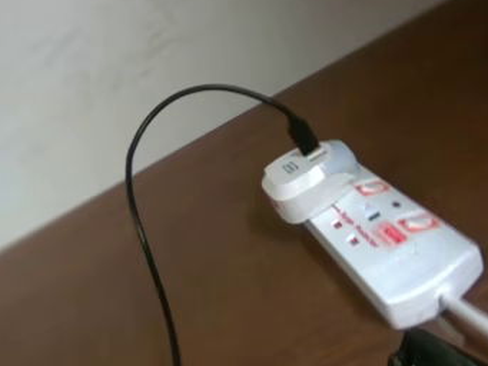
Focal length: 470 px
[request] After spinning the image a half circle, would the white socket strip at (389, 239) lie right or left of centre?
[reply] Left.
[request] Hit the white socket strip at (389, 239) from its left side, as seen in the image: would it move toward the picture's middle?
[reply] No.
